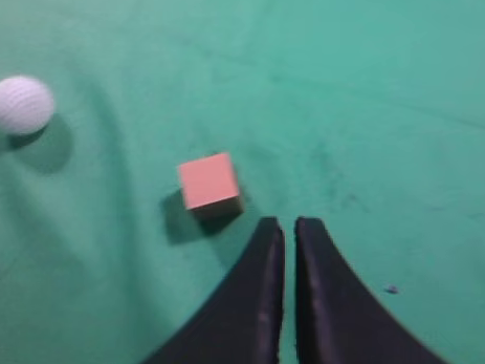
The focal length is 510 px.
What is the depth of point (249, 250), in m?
0.10
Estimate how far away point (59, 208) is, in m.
0.34
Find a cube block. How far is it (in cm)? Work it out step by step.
Location: (210, 182)
Edge pixels: (183, 197), (238, 183)
Apparent size = sqrt((238 - 183)**2 + (197 - 183)**2) = 57 px
Real size ~ 3.3 cm
Depth = focal length * real size / apparent size = 510 * 3.3 / 57 = 29.5 cm
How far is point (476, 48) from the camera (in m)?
0.39
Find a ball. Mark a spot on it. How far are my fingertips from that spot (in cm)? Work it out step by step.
Where the fingertips would meet: pixel (285, 218), depth ~ 12.1 cm
Ball: pixel (21, 104), depth ~ 33.5 cm
Forward = object depth - fingertip depth = 33.5 - 12.1 = 21.4 cm
Right of the fingertips ~ -17.3 cm
Down from the fingertips ~ -2.9 cm
Straight-line distance = sqrt(forward**2 + right**2 + down**2) = sqrt(21.4**2 + (-17.3)**2 + (-2.9)**2) = 27.7 cm
